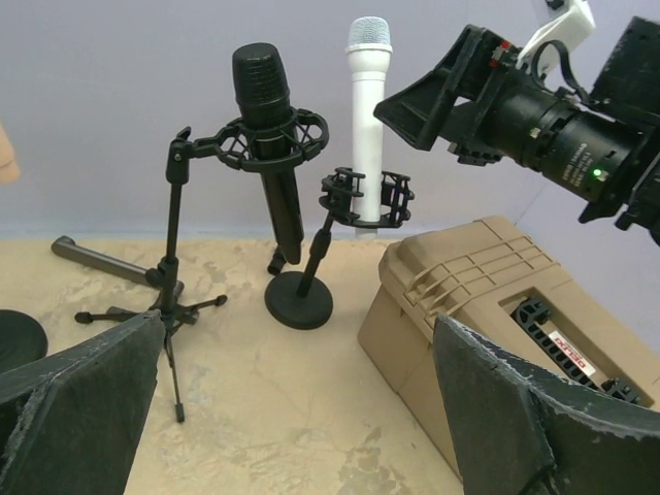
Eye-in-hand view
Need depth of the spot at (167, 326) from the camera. 534 millimeters.
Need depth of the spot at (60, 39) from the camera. 506 millimeters.
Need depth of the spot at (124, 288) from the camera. 623 millimeters.
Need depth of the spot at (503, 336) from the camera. 470 millimeters.
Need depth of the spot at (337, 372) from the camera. 633 millimeters.
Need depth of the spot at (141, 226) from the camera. 727 millimeters.
